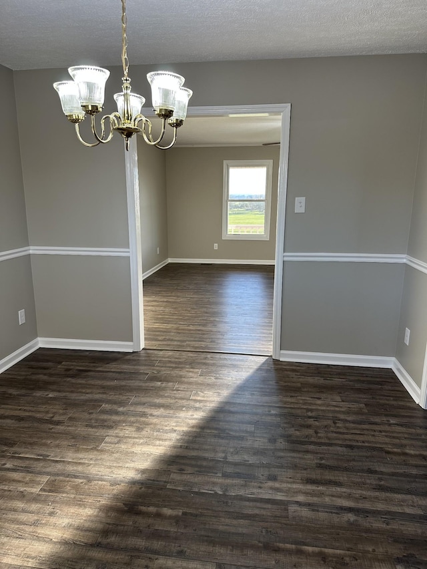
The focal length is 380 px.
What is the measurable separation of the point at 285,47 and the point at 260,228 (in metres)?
5.35

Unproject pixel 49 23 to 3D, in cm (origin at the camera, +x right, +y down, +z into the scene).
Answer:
(-100, -159, 231)

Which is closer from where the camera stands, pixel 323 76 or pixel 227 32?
pixel 227 32

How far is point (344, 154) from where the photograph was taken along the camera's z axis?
296cm

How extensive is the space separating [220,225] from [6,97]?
5287 mm

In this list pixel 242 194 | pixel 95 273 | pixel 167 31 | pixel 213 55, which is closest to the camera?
pixel 167 31

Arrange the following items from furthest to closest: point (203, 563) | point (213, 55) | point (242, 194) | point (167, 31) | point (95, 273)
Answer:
1. point (242, 194)
2. point (95, 273)
3. point (213, 55)
4. point (167, 31)
5. point (203, 563)

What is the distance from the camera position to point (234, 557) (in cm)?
152

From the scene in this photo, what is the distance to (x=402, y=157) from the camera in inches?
114

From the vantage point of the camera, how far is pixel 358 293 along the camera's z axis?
124 inches

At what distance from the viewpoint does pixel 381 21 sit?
2254 mm

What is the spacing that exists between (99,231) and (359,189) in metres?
2.20

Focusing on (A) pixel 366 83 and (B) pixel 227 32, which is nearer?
(B) pixel 227 32

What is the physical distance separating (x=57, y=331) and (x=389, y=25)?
3504 millimetres

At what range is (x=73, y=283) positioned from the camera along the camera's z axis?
138 inches

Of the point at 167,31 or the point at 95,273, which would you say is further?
the point at 95,273

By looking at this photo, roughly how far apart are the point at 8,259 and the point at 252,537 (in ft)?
9.10

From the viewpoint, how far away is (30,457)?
210 cm

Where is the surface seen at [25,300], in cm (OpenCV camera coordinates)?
(-170, 14, 342)

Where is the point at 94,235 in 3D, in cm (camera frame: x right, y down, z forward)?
(-106, -43, 337)

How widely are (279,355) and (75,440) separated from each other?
180 cm

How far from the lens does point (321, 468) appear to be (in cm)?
201

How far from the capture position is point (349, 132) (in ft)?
9.60
